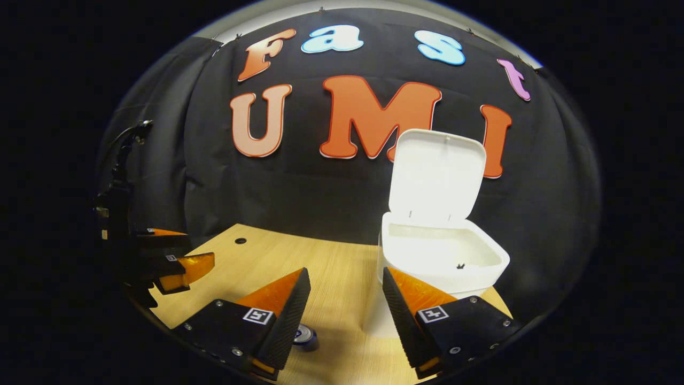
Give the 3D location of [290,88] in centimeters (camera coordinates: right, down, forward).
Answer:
(-18.1, -42.1, 45.5)

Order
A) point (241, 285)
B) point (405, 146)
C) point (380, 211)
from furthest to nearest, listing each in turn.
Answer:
point (380, 211) > point (241, 285) > point (405, 146)

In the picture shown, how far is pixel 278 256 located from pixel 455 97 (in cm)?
87.0

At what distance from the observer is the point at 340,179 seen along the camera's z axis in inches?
21.94

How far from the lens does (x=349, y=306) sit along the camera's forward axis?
0.361 meters

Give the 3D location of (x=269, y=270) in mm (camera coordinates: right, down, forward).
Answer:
(-234, 267, 461)

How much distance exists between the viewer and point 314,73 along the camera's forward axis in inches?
16.83

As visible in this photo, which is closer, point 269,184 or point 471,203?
point 471,203

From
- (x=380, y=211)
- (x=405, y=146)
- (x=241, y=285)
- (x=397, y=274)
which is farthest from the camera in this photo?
(x=380, y=211)

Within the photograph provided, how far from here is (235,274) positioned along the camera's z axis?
408 millimetres

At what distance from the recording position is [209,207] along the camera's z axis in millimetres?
658

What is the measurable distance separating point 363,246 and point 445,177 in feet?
1.481

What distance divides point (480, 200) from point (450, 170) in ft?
1.266

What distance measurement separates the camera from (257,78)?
0.456m

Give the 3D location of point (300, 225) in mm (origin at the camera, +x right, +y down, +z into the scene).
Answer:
(-171, 132, 663)

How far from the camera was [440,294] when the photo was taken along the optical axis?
0.085 metres

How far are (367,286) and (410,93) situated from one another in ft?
2.202

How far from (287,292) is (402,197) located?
297 millimetres

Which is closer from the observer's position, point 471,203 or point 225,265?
point 471,203

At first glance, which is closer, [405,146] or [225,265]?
[405,146]

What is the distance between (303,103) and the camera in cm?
47.5

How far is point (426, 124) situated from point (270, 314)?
56.8 centimetres

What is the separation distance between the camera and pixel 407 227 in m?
0.321
